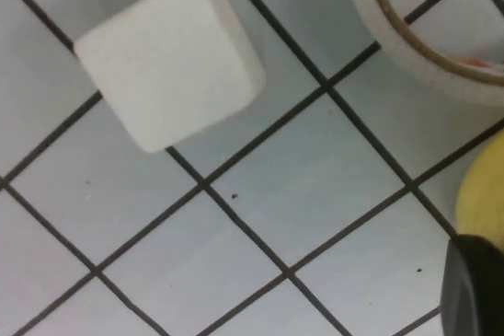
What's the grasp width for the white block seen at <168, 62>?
0.037 m
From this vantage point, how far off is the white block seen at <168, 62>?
0.132 m
